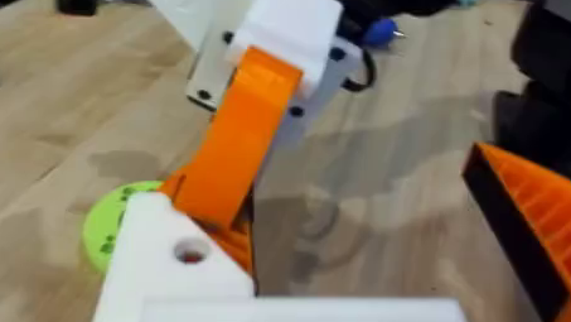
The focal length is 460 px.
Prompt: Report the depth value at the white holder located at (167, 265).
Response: 109 millimetres

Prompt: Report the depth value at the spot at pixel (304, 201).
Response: 404 millimetres

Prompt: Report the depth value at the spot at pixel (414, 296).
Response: 343 millimetres

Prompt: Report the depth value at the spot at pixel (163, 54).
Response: 582 millimetres

